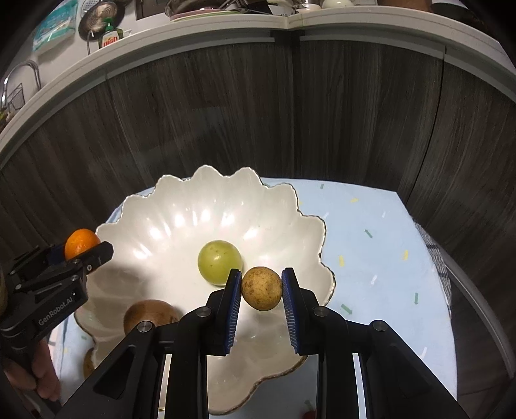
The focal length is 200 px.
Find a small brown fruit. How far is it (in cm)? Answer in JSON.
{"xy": [261, 288], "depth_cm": 10.5}
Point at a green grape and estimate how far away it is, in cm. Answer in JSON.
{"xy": [220, 262], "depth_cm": 19.0}
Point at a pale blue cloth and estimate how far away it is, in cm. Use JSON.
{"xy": [371, 244], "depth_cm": 23.6}
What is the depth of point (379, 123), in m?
0.292
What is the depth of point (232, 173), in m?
0.545
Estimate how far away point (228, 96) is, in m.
0.398
